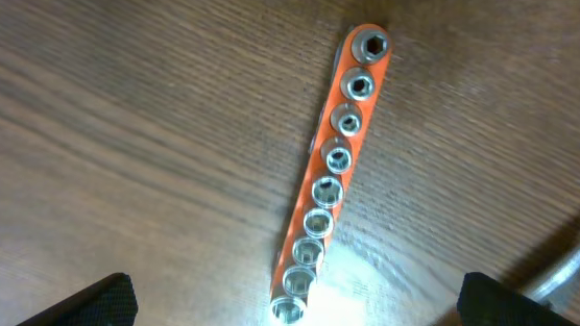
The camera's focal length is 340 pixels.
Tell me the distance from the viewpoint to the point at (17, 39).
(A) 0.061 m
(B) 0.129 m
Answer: (B) 0.129 m
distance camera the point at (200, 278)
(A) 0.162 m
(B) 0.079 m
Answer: (A) 0.162 m
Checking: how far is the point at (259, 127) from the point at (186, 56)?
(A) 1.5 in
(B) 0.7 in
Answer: (A) 1.5 in
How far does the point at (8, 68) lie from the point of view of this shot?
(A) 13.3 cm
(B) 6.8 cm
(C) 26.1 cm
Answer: (A) 13.3 cm
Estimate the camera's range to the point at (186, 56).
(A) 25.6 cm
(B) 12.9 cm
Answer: (B) 12.9 cm
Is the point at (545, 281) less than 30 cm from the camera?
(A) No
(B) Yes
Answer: (B) Yes
